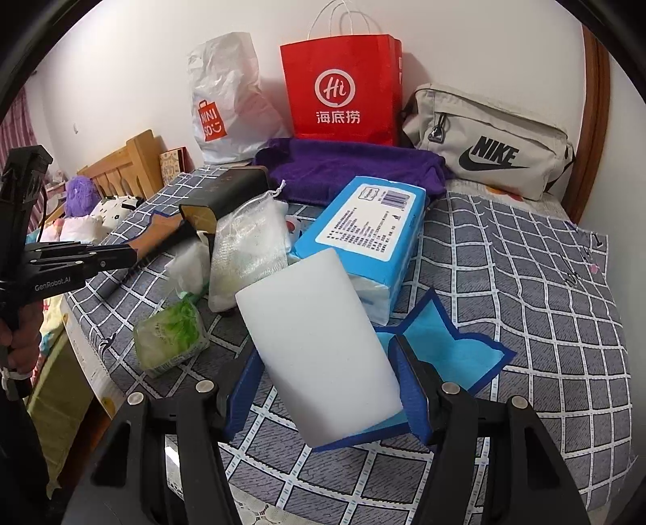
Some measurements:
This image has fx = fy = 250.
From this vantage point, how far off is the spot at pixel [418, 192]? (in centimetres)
Maybe 25.1 centimetres.
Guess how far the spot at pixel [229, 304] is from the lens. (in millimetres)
I'd estimate 203 millimetres.
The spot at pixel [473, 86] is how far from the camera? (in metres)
0.361 metres.
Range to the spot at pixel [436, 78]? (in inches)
Close to 15.1 inches.
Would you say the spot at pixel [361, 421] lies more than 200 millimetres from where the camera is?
no
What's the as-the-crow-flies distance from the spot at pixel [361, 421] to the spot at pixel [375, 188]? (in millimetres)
Close to 232 millimetres.
